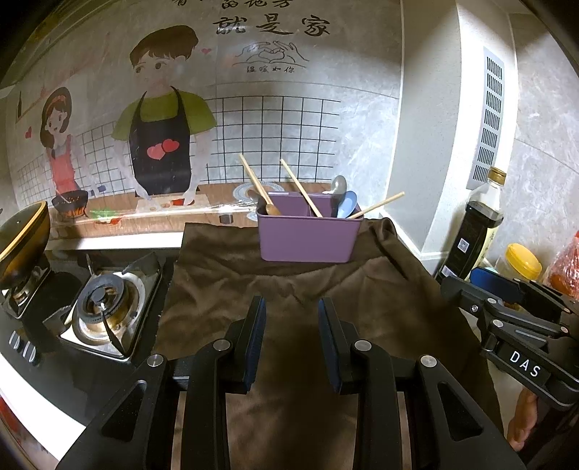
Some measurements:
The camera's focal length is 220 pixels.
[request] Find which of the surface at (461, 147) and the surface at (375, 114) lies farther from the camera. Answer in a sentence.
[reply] That would be the surface at (375, 114).
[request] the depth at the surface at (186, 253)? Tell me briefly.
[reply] About 0.413 meters.
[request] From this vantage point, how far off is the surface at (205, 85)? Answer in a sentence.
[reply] I'd estimate 0.341 meters.
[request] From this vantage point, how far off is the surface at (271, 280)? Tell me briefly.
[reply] Looks like 0.381 meters.
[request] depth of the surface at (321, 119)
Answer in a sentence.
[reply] It's 0.411 meters away.
